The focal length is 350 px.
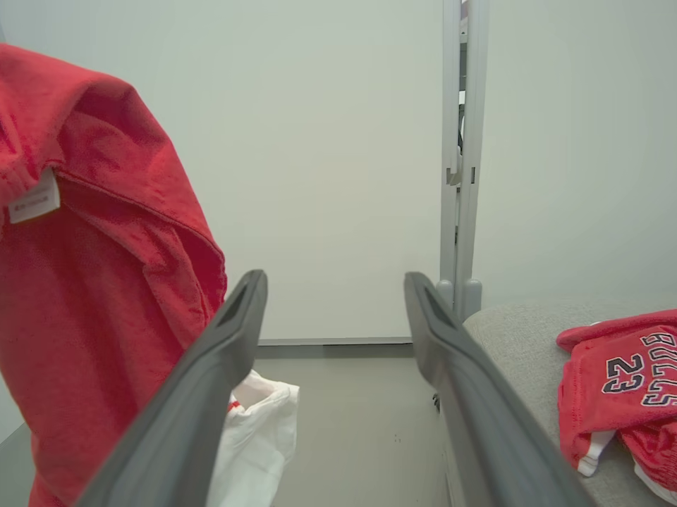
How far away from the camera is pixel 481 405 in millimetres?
68

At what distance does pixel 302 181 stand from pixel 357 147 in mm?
143

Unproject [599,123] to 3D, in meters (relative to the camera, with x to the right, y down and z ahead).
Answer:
(0.517, -0.258, 0.690)

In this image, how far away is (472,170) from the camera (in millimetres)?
746

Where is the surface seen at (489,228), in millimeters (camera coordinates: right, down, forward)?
(335, -55, 783)

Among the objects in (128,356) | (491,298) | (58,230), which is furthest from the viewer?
(491,298)

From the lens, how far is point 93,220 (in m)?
0.165

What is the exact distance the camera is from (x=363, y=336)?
0.904 m

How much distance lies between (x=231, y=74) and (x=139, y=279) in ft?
2.170

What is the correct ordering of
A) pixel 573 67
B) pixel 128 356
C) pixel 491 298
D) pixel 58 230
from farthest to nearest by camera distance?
pixel 491 298
pixel 573 67
pixel 128 356
pixel 58 230

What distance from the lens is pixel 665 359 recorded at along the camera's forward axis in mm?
251

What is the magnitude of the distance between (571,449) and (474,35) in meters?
0.696

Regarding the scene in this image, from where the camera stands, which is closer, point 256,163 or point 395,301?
point 256,163

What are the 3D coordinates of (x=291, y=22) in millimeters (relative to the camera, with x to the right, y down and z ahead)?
(-93, -461, 673)

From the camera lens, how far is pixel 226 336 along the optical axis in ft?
0.269

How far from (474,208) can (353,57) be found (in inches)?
16.10

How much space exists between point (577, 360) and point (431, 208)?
503 millimetres

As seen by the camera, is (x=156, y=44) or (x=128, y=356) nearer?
(x=128, y=356)

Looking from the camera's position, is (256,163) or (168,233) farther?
(256,163)

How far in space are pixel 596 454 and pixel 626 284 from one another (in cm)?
71.5

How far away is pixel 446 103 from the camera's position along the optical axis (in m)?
0.708

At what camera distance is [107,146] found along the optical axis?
0.166 metres

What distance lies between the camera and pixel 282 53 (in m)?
0.695
